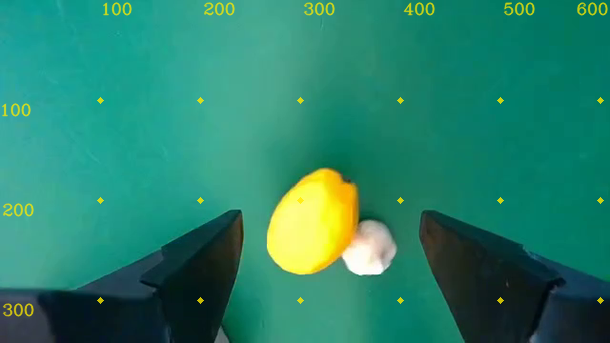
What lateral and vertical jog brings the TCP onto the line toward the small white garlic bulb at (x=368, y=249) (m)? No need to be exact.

0.03 meters to the right and 0.05 meters down

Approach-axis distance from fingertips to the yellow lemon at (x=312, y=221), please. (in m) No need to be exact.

About 0.06 meters

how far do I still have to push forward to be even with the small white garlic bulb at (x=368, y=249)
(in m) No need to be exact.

About 0.07 meters

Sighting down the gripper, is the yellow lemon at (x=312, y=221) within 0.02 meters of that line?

No

